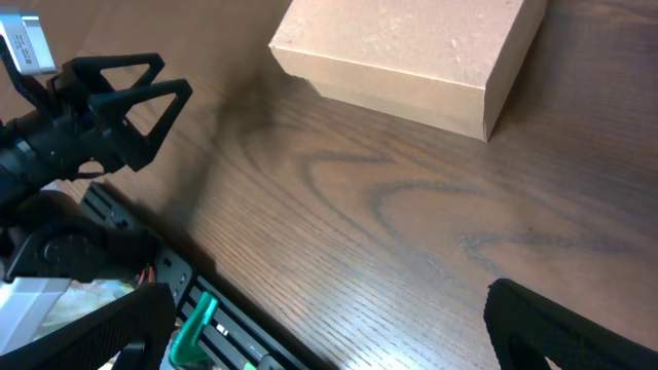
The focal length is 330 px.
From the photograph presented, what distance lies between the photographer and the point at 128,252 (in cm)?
38.5

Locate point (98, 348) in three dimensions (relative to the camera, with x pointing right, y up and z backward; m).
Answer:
(-0.046, -0.033, -0.067)

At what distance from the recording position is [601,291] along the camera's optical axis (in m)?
0.236

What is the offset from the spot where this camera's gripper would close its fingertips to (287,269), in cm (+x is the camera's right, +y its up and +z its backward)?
(-4.1, -5.7, -26.0)

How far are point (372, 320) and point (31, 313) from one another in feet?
1.065

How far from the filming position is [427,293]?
287 millimetres

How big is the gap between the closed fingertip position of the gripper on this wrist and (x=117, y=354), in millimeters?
51

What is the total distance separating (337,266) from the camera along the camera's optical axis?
331 millimetres

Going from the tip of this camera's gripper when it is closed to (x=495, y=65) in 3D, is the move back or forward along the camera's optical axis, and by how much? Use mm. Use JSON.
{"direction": "forward", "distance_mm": 116}

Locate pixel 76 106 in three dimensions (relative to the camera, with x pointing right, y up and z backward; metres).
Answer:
(-0.217, 0.067, -0.287)

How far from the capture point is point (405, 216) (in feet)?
1.029

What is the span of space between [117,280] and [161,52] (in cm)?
39.7

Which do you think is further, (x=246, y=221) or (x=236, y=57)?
(x=236, y=57)

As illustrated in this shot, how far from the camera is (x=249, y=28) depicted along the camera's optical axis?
1.609 feet

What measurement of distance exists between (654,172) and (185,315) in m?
0.448

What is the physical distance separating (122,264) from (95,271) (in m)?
0.033

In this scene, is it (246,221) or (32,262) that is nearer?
(32,262)

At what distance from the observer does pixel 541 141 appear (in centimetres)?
27.9

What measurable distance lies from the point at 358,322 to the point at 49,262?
0.961 ft

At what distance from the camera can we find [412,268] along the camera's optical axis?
298 mm

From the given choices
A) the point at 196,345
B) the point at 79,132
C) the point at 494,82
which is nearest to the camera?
the point at 494,82

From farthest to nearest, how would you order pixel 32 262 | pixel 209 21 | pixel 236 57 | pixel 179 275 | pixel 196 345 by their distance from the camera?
1. pixel 209 21
2. pixel 236 57
3. pixel 179 275
4. pixel 196 345
5. pixel 32 262

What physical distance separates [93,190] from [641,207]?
2.172 ft

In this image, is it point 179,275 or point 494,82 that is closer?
point 494,82

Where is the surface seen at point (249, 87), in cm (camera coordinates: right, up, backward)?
(-10.5, 13.1, -45.7)

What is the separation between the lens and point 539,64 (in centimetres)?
29.6

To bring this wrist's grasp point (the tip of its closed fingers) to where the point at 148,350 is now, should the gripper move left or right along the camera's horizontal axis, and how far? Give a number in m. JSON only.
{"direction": "left", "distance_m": 0.045}
